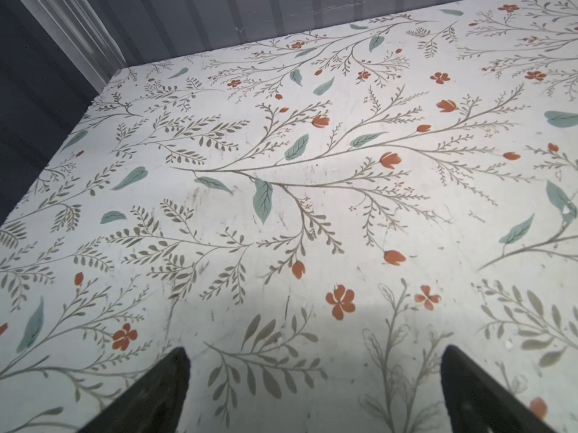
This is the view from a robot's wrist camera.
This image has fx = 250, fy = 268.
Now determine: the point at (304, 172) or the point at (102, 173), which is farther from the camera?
The point at (102, 173).
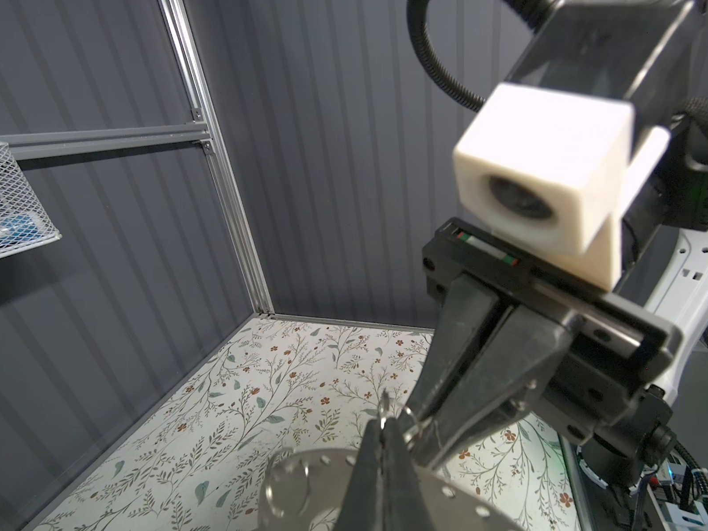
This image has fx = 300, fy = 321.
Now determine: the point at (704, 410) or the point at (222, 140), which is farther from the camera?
The point at (222, 140).
